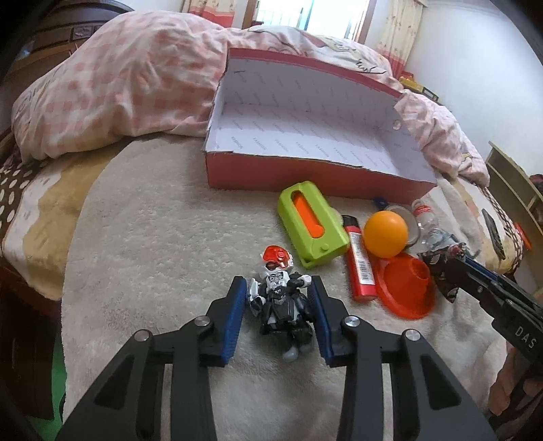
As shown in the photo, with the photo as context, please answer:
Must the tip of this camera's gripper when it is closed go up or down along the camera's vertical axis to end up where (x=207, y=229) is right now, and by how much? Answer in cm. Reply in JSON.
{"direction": "up", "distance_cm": 3.3}

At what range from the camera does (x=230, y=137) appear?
0.758ft

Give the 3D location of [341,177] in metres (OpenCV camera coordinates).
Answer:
(0.063, -0.049, 0.191)

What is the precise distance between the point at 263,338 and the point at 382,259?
0.117m

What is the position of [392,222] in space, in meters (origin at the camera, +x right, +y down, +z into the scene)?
(0.092, -0.004, 0.147)

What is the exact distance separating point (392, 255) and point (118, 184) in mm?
273

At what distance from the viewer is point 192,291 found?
12.3 cm

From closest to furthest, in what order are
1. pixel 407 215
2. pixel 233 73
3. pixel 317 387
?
1. pixel 317 387
2. pixel 407 215
3. pixel 233 73

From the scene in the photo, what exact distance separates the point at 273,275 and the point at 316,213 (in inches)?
2.66

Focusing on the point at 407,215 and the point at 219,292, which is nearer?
the point at 219,292

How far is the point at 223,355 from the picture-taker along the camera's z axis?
0.218 ft

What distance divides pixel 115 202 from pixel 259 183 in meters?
0.145

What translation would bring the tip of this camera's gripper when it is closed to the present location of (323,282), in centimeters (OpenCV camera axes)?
(3.5, 0.5, 1.5)

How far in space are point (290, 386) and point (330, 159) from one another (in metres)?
0.242

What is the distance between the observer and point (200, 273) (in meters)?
0.133

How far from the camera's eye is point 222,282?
132 millimetres

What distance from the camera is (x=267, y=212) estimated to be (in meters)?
0.184

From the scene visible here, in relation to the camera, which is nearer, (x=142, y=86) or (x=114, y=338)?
(x=114, y=338)

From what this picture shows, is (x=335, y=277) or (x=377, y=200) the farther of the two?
(x=377, y=200)

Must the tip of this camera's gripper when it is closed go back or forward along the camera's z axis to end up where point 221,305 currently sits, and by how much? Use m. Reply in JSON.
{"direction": "back", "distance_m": 0.040}

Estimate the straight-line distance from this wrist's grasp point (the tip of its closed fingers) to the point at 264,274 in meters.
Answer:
0.016

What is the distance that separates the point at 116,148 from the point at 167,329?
278mm

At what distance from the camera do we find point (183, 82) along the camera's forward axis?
21.5 centimetres

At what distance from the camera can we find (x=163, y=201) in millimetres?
169

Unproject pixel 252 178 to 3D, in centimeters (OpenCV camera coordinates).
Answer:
(-2.1, -4.5, 18.5)

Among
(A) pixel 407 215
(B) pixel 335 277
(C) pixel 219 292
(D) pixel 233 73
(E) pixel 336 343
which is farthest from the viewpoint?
(D) pixel 233 73

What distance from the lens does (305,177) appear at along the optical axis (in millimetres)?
189
